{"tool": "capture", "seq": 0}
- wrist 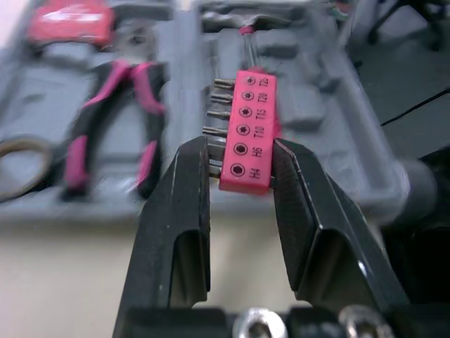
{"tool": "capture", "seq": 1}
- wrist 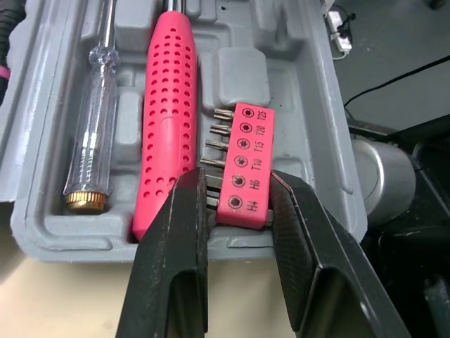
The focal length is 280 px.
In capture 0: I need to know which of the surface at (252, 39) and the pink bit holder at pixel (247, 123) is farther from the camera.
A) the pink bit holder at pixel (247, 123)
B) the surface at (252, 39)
B) the surface at (252, 39)
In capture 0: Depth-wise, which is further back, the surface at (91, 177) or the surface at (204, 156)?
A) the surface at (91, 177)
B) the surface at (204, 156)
A) the surface at (91, 177)
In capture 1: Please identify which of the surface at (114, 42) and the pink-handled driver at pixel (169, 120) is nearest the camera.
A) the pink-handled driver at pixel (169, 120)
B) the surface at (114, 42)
A) the pink-handled driver at pixel (169, 120)
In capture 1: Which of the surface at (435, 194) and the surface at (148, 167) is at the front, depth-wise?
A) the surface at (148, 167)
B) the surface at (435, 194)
A) the surface at (148, 167)
